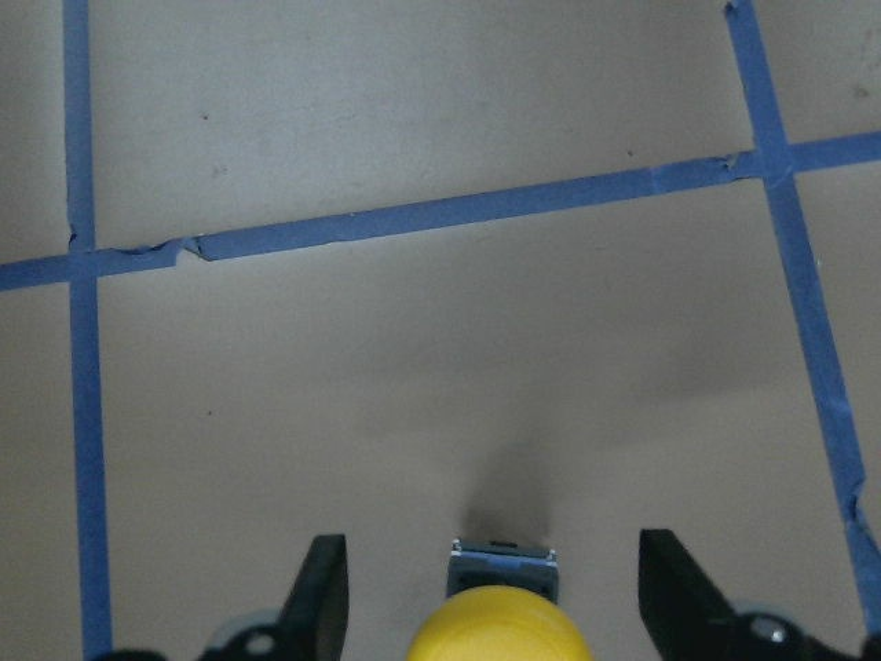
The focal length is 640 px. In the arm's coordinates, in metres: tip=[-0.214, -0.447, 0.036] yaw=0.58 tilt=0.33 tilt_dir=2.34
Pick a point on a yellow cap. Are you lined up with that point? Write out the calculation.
Yellow cap: pixel (499, 631)
Spot straight below the gripper: (490, 552)
Offset right in the picture ≈ 0.001 m
Offset up in the picture ≈ -0.011 m
Picture right, in the arm's axes = (cos(yaw), sin(yaw)) = (cos(0.58), sin(0.58)) = (0.836, 0.548)
Picture up, in the arm's axes = (-sin(yaw), cos(yaw)) = (-0.548, 0.836)
Move = offset right × picture right + offset up × picture up = 0.001 × (0.836, 0.548) + (-0.011) × (-0.548, 0.836) = (0.007, -0.009) m
Goal = tip + move = (-0.214, -0.447) + (0.007, -0.009) = (-0.207, -0.456) m
Length of the move = √(0.007² + (-0.009)²) = 0.011 m
Lined up (within 0.02 m)? 0.011 < 0.02, so yes
